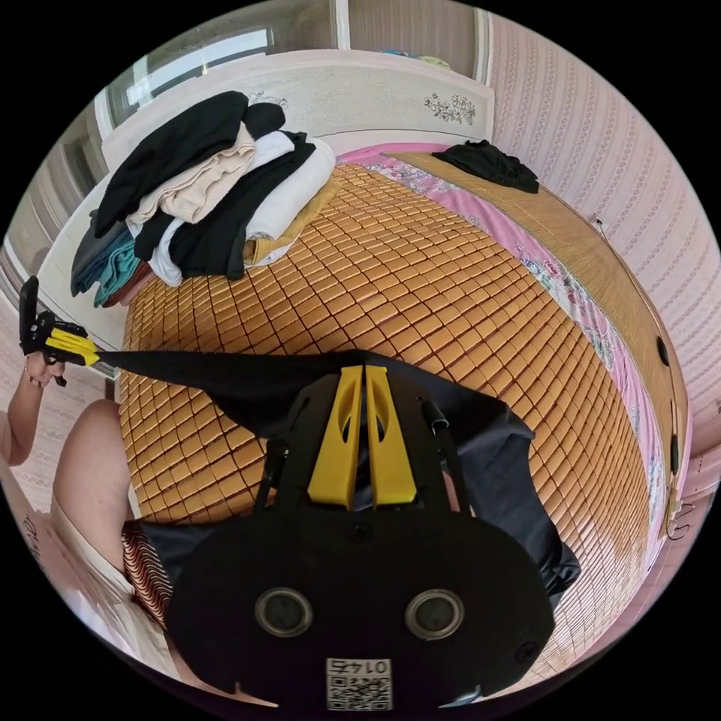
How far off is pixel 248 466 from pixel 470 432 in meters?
0.257

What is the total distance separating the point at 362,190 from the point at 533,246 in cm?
46.6

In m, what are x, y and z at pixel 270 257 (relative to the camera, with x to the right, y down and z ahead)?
(-0.156, -0.185, 0.309)

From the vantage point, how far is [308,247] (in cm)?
33.9

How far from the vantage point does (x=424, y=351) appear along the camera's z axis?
0.259 meters

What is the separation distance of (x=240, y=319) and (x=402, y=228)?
1.125ft

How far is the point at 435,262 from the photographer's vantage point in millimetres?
322

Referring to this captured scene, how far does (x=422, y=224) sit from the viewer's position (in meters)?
0.374

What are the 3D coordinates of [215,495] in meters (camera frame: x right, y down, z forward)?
(-0.180, 0.157, 0.192)

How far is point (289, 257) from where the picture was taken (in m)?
0.332

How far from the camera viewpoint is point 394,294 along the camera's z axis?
293 millimetres

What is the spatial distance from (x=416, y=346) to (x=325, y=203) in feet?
1.212

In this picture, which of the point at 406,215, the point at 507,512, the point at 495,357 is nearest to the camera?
the point at 507,512

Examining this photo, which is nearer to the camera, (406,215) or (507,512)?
(507,512)

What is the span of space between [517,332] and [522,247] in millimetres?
281

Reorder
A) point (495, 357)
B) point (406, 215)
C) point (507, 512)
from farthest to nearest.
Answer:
point (406, 215), point (495, 357), point (507, 512)

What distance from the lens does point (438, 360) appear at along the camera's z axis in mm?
255

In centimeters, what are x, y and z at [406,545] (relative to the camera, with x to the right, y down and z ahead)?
(1.1, 4.4, 4.0)

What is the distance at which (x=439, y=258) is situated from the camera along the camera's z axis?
1.067 ft

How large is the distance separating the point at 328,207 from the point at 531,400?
544 millimetres

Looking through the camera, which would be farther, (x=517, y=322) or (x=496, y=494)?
(x=517, y=322)

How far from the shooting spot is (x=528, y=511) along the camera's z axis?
0.585ft
